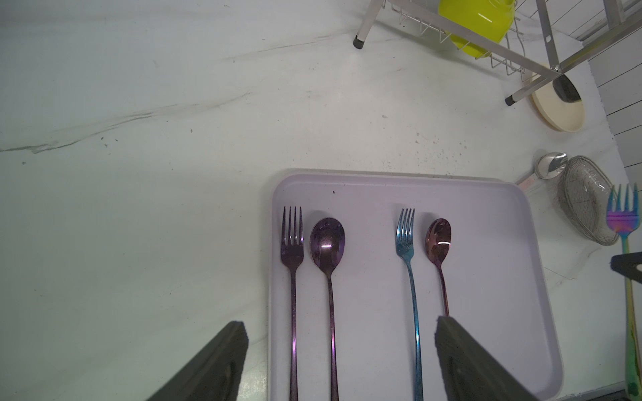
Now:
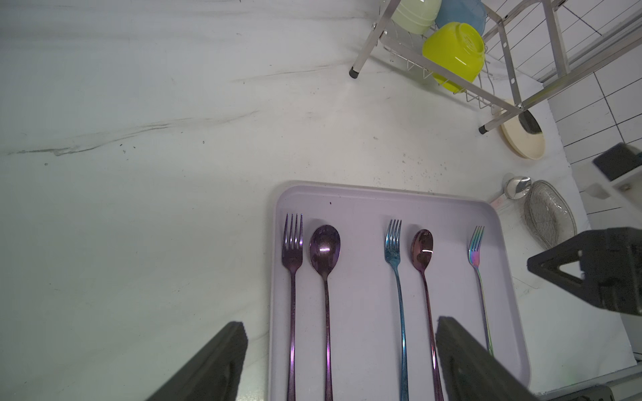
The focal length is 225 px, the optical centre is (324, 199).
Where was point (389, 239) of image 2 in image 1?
[401, 230]
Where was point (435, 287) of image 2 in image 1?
[453, 281]
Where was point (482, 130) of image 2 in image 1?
[508, 101]
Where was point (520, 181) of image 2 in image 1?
[554, 159]
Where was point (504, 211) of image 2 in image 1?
[534, 193]
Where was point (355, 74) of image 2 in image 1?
[360, 44]
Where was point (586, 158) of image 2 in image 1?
[633, 128]
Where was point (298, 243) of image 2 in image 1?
[298, 238]
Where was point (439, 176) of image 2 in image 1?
[458, 156]
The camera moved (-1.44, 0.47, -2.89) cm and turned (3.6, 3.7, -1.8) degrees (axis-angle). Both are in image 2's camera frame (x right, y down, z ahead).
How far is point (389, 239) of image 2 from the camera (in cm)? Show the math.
Same point in image 1: (401, 230)
Lens distortion: small
Without the rotation = (401, 230) rotated by (-3.6, -3.7, 1.8) degrees = (385, 246)
Shift in y = 246 - 239 = 7 px, too small to triangulate
Depth by eye ≈ 31.4 cm
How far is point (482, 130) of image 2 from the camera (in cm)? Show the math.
Same point in image 1: (508, 101)
Lens distortion: small
Without the rotation = (508, 101) rotated by (-3.6, -3.7, 1.8) degrees = (484, 127)
Shift in y = 127 - 130 = -3 px, too small to triangulate
Depth by eye ≈ 47.7 cm
